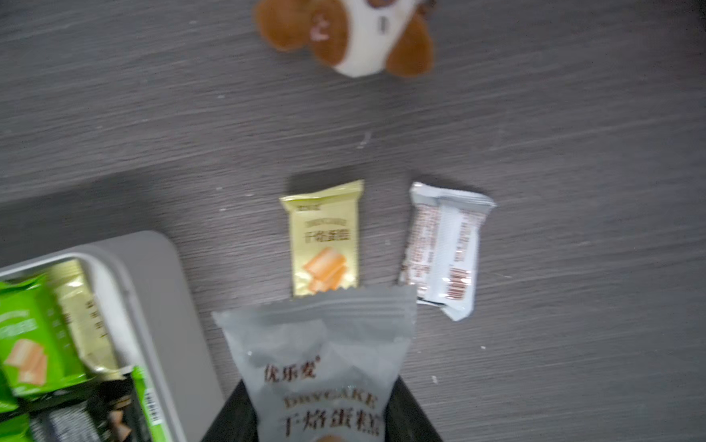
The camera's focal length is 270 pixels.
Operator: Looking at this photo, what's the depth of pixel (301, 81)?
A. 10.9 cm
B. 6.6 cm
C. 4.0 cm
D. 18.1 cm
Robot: D.
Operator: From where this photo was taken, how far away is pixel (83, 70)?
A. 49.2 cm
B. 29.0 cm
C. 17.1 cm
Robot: C.
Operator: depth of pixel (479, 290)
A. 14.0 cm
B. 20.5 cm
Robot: B.
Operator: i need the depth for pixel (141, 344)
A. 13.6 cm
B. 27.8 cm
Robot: A.
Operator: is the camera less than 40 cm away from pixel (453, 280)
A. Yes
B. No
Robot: A.
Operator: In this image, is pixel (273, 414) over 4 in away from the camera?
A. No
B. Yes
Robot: A.
